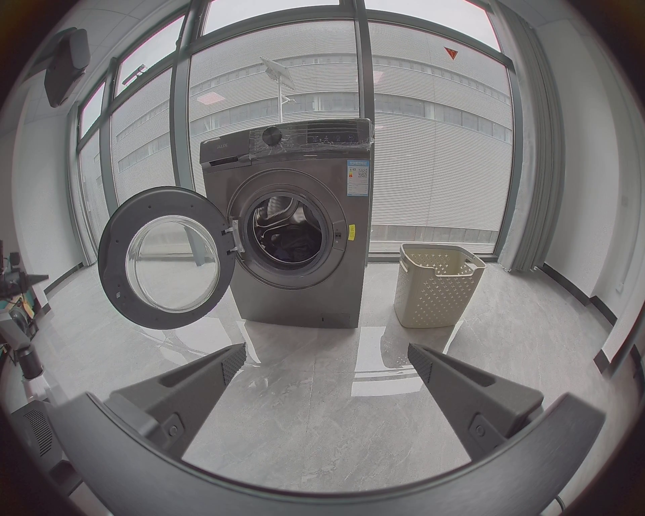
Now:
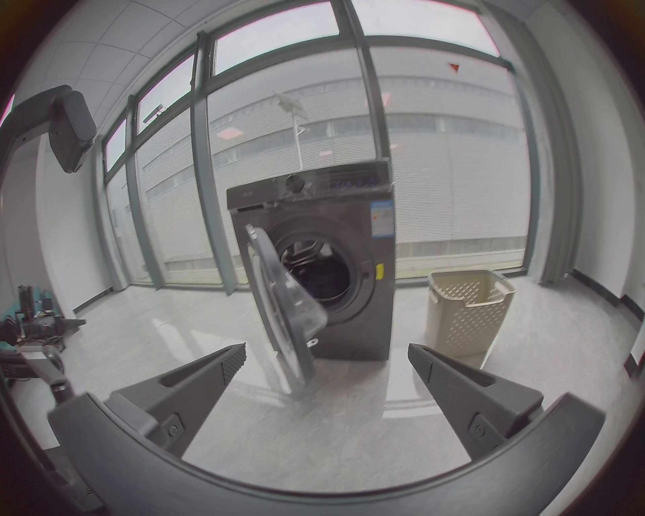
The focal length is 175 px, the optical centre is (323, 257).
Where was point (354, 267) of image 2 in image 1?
[326, 227]
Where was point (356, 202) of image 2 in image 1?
[333, 158]
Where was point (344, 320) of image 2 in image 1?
[314, 283]
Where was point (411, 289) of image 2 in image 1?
[382, 263]
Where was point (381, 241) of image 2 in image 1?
[356, 200]
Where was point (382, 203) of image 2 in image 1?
[359, 162]
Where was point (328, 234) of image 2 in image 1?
[301, 191]
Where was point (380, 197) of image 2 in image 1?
[358, 155]
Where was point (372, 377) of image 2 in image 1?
[341, 344]
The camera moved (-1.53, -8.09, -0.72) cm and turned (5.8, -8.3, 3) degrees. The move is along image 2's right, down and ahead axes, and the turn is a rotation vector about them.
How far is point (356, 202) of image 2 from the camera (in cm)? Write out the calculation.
Match in image 1: (333, 158)
Lens distortion: too large to triangulate
Depth ≈ 50.9 cm
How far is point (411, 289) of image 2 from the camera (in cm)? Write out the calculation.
Match in image 1: (382, 263)
Lens distortion: too large to triangulate
Depth ≈ 129.1 cm
